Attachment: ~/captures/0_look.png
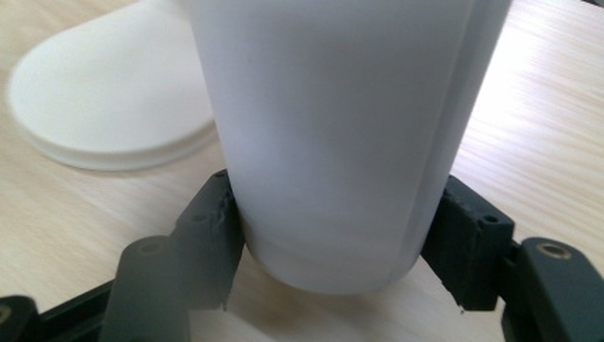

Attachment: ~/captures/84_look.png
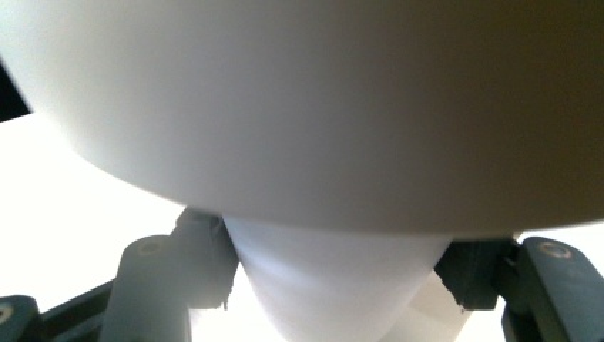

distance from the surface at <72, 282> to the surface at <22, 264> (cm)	5
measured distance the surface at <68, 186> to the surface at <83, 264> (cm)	12
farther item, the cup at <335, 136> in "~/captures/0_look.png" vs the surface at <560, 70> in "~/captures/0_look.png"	surface at <560, 70> in "~/captures/0_look.png"
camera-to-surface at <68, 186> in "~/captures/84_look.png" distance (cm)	31
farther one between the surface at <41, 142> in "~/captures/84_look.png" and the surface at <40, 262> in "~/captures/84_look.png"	surface at <41, 142> in "~/captures/84_look.png"
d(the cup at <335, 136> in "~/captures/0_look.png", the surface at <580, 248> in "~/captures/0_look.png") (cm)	15
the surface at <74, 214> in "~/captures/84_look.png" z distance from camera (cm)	27
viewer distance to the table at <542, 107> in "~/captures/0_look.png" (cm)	19
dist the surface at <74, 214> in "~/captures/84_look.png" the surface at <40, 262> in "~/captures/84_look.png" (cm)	5
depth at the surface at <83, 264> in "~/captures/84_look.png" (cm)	23
